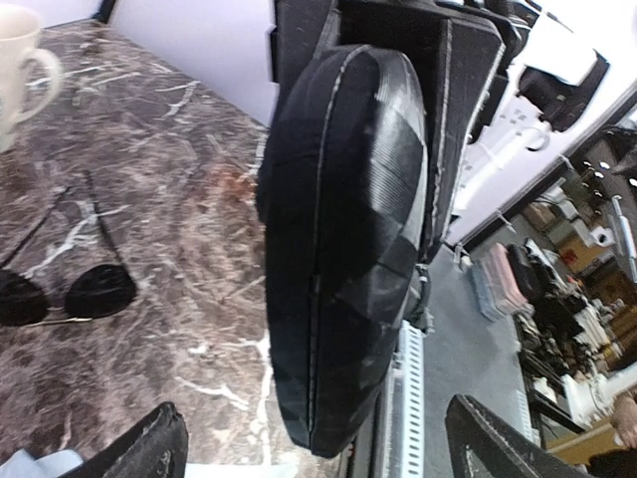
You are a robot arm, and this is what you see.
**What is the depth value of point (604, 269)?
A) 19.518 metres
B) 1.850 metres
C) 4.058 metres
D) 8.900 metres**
C) 4.058 metres

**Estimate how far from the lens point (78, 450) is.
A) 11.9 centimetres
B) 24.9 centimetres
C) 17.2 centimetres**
C) 17.2 centimetres

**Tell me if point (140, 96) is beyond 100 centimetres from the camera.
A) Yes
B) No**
B) No

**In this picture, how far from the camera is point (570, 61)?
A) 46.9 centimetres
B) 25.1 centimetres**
B) 25.1 centimetres

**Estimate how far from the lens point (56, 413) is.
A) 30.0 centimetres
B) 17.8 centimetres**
B) 17.8 centimetres

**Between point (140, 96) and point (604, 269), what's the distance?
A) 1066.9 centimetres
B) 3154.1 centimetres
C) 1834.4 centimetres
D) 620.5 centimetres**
D) 620.5 centimetres

